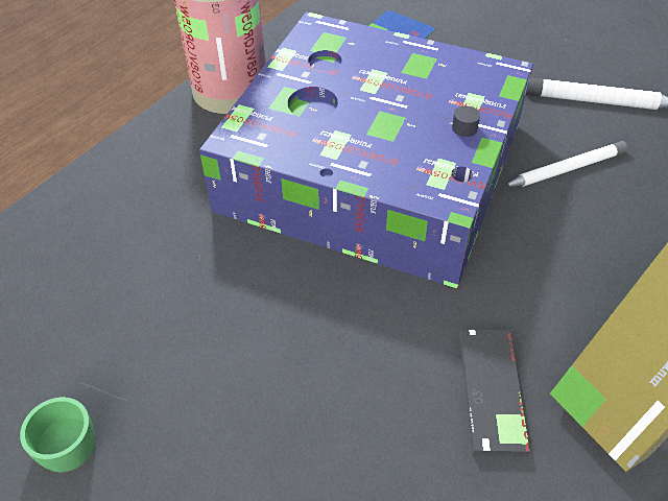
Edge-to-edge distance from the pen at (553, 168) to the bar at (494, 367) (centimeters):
13.1
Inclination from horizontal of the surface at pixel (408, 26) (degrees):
0
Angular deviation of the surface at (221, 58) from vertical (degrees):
0
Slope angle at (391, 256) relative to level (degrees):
90
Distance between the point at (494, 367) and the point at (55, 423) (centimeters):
26.4
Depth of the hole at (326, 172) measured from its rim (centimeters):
0.3
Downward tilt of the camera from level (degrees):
50
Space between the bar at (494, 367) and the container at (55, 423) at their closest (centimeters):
21.6
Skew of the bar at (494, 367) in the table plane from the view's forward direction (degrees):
2
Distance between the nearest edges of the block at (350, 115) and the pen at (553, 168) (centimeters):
0.6
